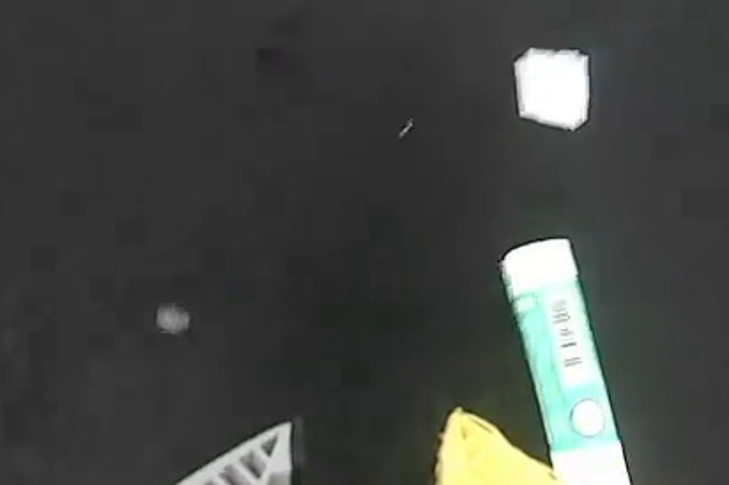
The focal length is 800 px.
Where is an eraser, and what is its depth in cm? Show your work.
Pixel: (551, 87)
Endpoints: (552, 50), (552, 126)
Apparent size = 126 - 50 = 76 px
Physical size ~ 2.8 cm
Distance from the camera = focal length * physical size / apparent size = 800 * 2.8 / 76 = 29.5 cm
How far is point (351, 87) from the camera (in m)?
0.260
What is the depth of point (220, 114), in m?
0.247
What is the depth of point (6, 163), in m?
0.227
